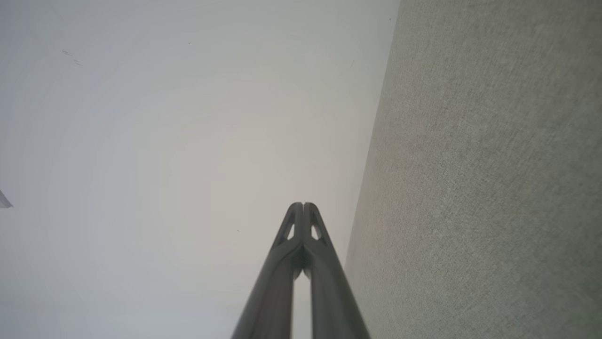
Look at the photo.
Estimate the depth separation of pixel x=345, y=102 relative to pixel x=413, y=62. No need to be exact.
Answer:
12 inches
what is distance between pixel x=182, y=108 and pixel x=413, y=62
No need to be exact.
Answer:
20 inches
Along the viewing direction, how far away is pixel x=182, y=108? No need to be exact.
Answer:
21 inches
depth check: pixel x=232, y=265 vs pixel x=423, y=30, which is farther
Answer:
Pixel x=232, y=265
